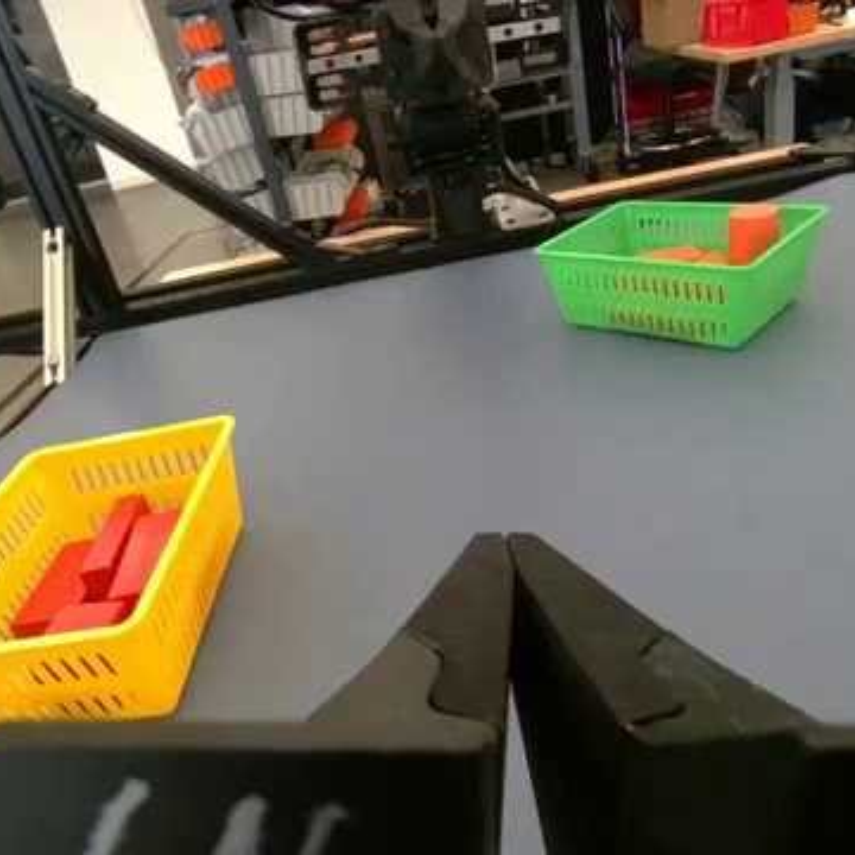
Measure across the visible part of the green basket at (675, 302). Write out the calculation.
Physical size: about 15.8 cm
Edges: (546, 272), (805, 277)
Size in the image = sqrt((805 - 546)^2 + (277 - 272)^2) = 259 px
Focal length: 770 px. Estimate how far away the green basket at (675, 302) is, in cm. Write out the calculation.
Depth = focal length * physical size / size in the image = 770 * 15.8 / 259 = 47.0 cm
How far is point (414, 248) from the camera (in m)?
0.704
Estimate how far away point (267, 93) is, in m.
2.594
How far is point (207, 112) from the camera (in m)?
2.615
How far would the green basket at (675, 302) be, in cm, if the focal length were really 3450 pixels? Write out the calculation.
Depth = focal length * physical size / size in the image = 3450 * 15.8 / 259 = 210.5 cm
